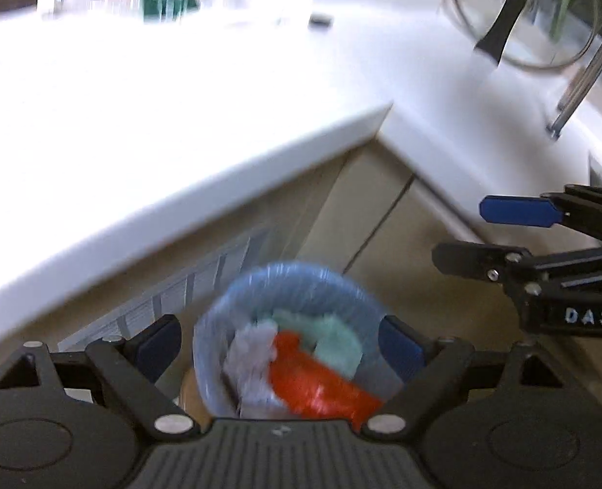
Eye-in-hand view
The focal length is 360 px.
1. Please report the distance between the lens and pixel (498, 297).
Depth: 329 millimeters.
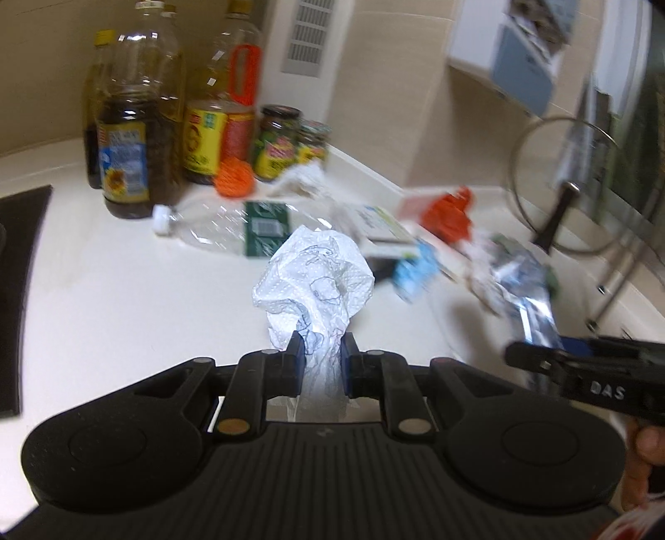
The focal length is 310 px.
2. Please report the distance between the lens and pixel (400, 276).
Depth: 332 millimeters.
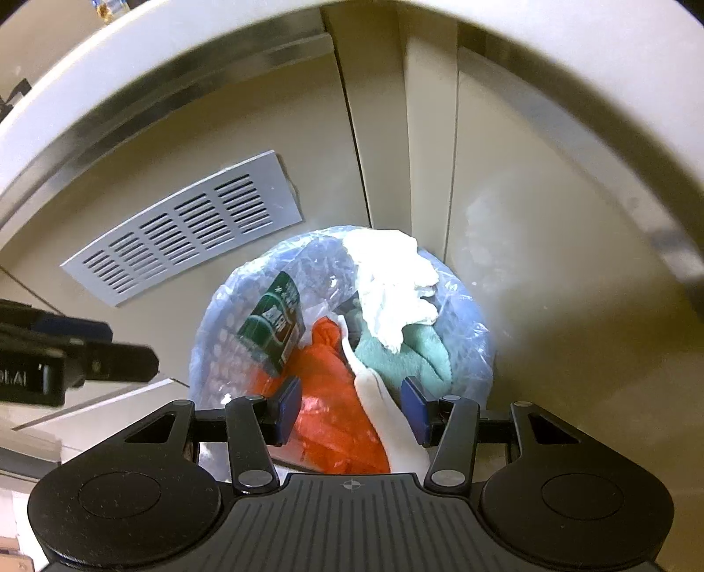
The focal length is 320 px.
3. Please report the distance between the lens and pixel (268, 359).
Depth: 230 millimeters.
